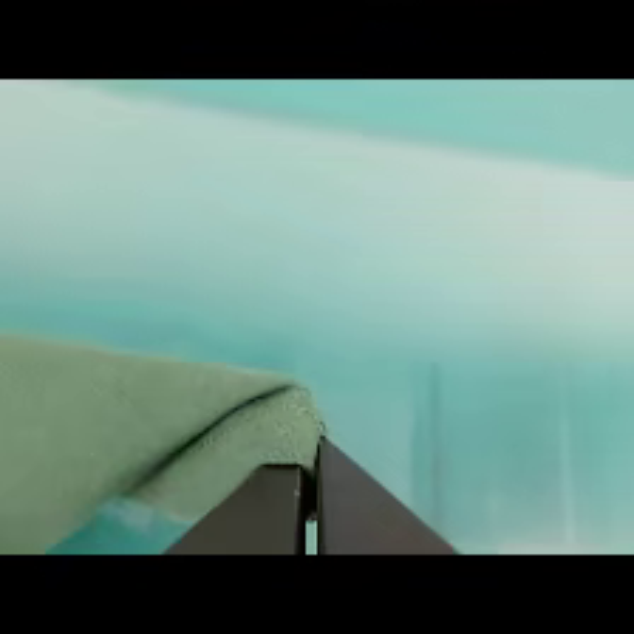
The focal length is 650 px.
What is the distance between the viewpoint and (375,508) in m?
0.124

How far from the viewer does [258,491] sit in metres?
0.130

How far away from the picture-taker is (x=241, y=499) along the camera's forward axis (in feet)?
0.411

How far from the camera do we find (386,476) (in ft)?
1.322

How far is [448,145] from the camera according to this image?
0.504m

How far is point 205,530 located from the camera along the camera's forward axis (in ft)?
0.365

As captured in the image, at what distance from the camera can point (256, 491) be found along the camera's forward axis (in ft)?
0.427

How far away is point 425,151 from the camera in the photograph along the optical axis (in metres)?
0.503

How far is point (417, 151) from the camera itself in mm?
503
